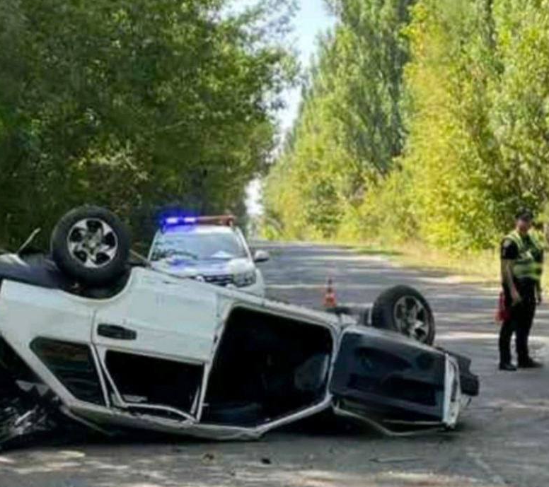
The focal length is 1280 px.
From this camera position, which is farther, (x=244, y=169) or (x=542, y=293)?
(x=244, y=169)

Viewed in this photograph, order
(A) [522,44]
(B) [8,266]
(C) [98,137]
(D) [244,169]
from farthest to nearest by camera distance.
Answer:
1. (D) [244,169]
2. (A) [522,44]
3. (C) [98,137]
4. (B) [8,266]

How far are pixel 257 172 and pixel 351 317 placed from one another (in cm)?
5653

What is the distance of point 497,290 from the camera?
99.7 feet

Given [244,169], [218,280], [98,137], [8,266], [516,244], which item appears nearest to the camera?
[8,266]

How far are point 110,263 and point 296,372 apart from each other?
71.1 inches

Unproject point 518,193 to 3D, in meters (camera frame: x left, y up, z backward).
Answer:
(-7.77, 1.59, -40.50)

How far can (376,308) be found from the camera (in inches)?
431

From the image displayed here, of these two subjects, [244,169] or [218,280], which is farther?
[244,169]

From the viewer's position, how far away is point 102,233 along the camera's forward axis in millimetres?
9797

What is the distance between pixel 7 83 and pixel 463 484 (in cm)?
1206

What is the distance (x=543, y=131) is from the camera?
1324 inches

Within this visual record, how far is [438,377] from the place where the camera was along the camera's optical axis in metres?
9.86

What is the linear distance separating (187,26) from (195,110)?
2.09 metres

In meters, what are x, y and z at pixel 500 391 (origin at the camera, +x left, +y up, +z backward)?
(-2.20, -1.44, -12.48)

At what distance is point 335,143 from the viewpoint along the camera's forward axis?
245 ft

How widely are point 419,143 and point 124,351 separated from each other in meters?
42.5

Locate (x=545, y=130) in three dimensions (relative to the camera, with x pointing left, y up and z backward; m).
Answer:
(-7.16, 2.98, -33.53)

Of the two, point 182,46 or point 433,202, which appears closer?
point 182,46

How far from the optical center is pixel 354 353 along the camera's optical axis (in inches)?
384

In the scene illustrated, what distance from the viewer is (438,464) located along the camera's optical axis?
893 cm

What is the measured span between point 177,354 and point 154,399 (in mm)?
542

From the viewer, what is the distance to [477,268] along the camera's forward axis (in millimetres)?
42105
